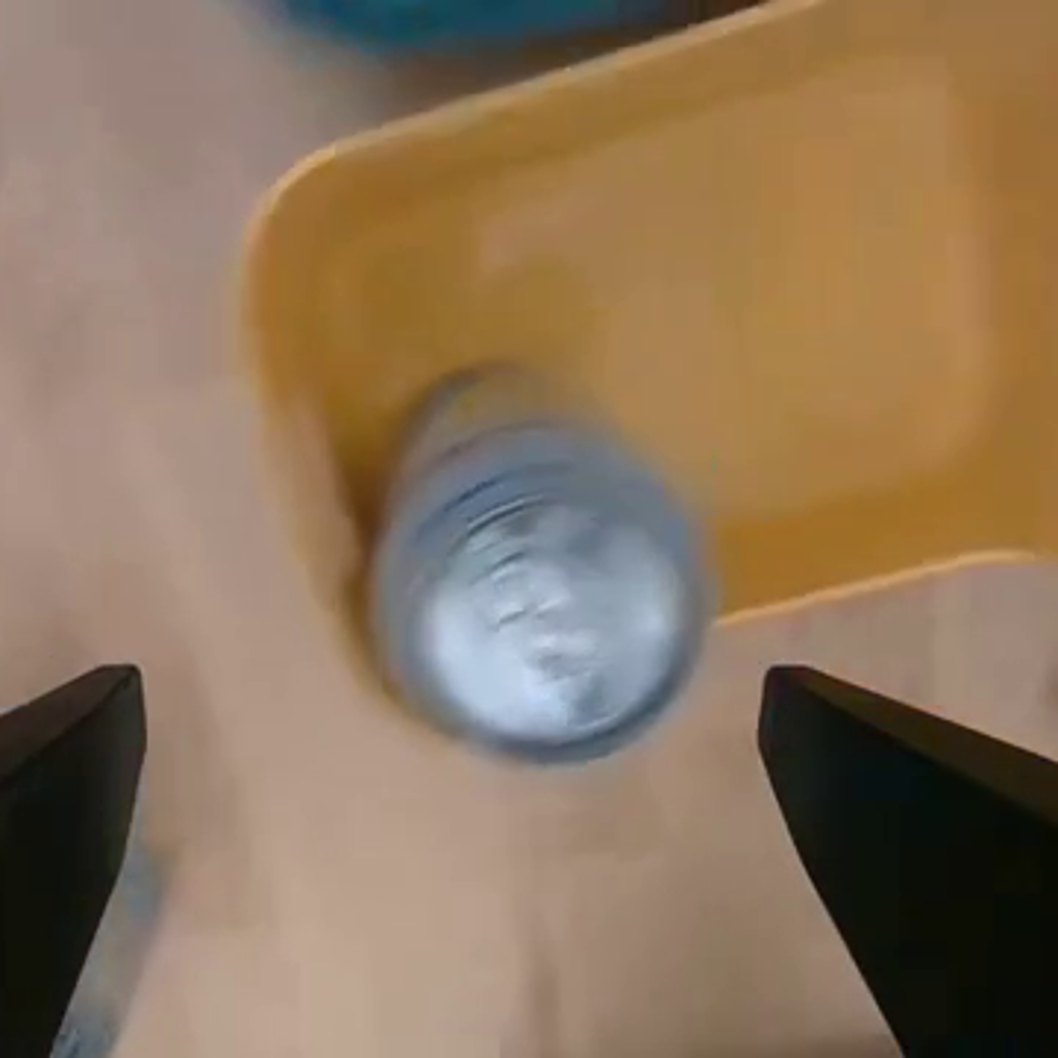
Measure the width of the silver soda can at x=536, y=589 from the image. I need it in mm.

62 millimetres.

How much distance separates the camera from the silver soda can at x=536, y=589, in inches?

6.7 inches.

